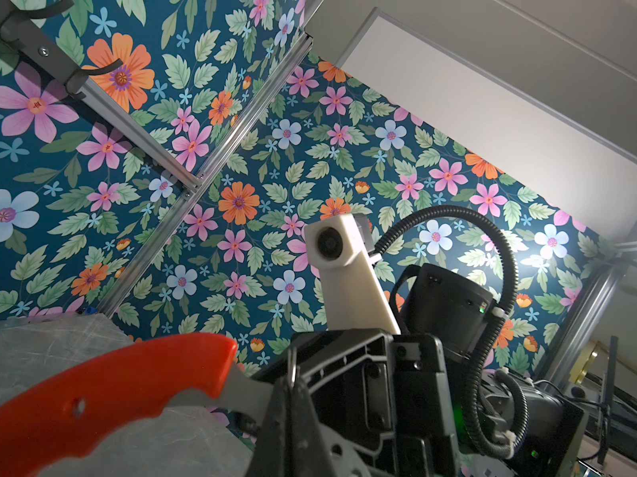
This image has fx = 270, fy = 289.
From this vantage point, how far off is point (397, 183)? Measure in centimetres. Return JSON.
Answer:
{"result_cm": 79.0}
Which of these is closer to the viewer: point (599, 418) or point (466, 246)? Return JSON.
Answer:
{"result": "point (599, 418)"}
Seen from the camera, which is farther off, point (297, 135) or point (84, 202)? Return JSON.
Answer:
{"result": "point (297, 135)"}
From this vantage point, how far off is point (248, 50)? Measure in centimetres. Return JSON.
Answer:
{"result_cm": 63.1}
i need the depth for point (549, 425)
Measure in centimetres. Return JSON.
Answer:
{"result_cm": 34.3}
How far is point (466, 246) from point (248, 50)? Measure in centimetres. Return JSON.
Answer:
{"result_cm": 73.3}
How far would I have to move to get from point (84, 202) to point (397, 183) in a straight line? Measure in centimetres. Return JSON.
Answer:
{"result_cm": 74.3}
